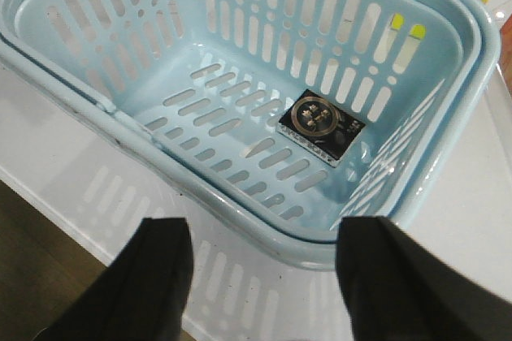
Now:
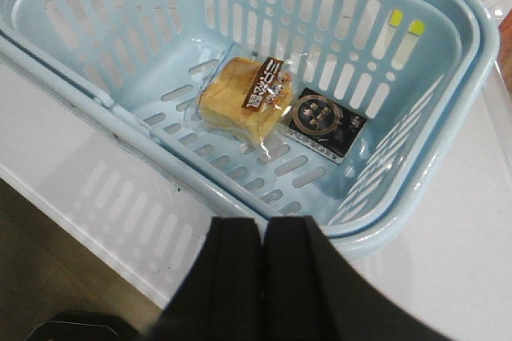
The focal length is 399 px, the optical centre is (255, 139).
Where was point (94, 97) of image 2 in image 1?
[96, 103]
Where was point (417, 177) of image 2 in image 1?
[419, 181]
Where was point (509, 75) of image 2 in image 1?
[511, 78]
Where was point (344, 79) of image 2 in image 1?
[345, 83]
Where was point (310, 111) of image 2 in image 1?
[308, 112]
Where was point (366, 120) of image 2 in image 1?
[367, 124]
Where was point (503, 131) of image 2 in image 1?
[505, 134]
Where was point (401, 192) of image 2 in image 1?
[403, 196]
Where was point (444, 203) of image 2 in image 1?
[446, 206]
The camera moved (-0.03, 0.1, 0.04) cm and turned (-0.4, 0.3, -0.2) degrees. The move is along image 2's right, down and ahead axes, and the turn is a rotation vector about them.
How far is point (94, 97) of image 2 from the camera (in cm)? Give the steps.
Same point in image 1: (96, 103)
Lens distortion: small
Without the rotation = (96, 103) rotated by (0.4, -0.3, 0.2) degrees = (94, 100)
Parallax in y = 100 - 97 = 3 px, too small to triangulate
Depth: about 23.7 cm
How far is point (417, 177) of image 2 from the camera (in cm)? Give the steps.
Same point in image 1: (419, 181)
Lens distortion: small
Without the rotation = (419, 181) rotated by (0.4, -0.3, 0.2) degrees = (416, 179)
Parallax in y = 179 - 177 = 2 px, too small to triangulate
Depth: about 21.4 cm
